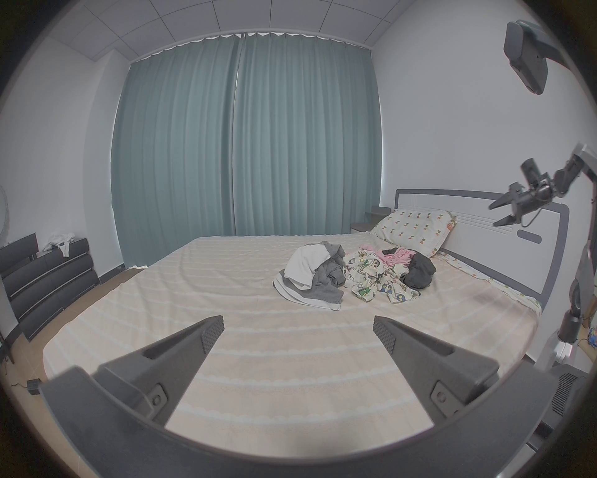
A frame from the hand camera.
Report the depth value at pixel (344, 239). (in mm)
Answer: 1333 mm
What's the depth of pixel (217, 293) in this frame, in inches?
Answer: 21.7 in
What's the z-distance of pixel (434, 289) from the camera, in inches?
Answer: 20.4 in
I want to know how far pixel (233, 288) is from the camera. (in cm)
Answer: 59.4 cm
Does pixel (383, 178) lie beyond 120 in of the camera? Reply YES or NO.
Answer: NO
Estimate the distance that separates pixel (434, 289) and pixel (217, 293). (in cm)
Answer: 85.8 cm
